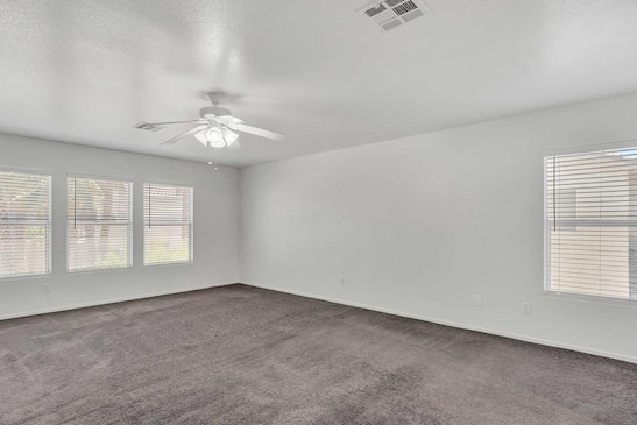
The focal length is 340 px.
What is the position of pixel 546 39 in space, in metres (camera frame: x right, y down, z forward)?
(1.52, -1.15, 2.32)

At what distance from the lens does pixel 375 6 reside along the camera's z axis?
198 cm

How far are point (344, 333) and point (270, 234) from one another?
127 inches

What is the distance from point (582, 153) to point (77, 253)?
269 inches

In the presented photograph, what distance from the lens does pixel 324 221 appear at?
19.6ft

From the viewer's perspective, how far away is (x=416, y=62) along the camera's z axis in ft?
8.71

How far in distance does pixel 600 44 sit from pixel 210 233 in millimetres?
6429

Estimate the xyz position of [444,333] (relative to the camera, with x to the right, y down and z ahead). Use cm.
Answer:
(152, 147, 409)

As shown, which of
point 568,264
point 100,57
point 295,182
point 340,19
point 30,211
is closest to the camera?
point 340,19

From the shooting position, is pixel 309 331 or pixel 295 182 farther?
pixel 295 182

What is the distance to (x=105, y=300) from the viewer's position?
5516mm

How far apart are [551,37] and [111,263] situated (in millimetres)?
6363

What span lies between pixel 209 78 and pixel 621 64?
326 centimetres

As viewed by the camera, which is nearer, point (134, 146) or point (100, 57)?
point (100, 57)

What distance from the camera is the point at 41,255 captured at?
4.91 metres

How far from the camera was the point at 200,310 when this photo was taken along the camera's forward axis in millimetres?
5161

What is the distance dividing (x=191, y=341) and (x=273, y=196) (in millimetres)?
3580

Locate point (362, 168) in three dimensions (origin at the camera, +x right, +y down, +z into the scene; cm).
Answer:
(70, -70, 545)

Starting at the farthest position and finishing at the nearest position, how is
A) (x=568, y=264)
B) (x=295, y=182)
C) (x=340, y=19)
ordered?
(x=295, y=182) → (x=568, y=264) → (x=340, y=19)

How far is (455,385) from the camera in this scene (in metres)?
2.75

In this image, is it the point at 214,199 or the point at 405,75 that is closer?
the point at 405,75

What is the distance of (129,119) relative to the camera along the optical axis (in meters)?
3.95

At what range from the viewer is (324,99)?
3424 mm
